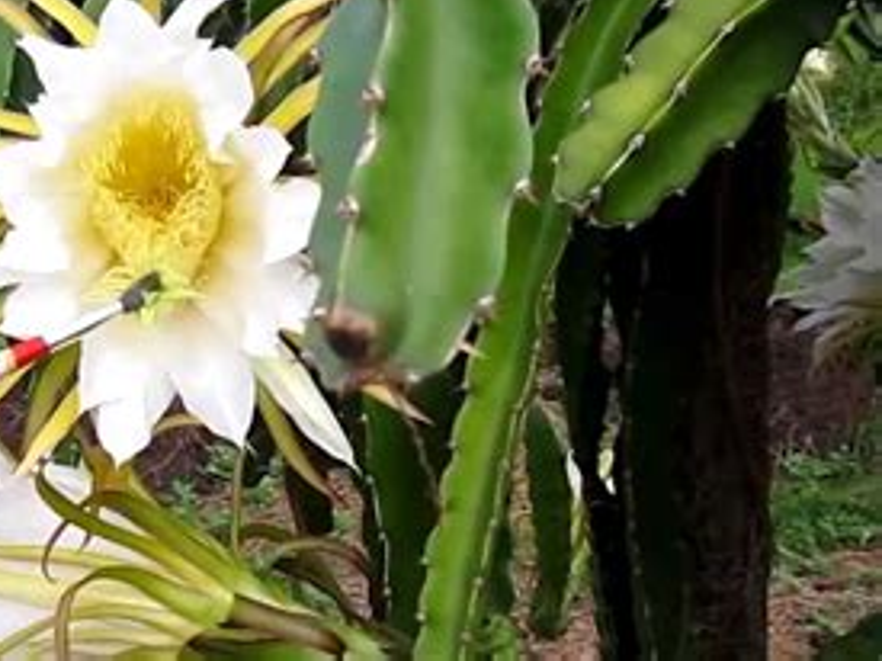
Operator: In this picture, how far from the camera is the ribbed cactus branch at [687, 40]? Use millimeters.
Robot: 1168 millimeters.
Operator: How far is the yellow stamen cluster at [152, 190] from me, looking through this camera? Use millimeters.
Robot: 1183 millimeters.
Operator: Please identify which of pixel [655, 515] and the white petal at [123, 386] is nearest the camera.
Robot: The white petal at [123, 386].
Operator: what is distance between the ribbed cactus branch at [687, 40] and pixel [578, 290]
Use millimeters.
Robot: 194 millimeters.
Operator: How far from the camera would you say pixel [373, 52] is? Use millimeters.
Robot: 1065 millimeters.
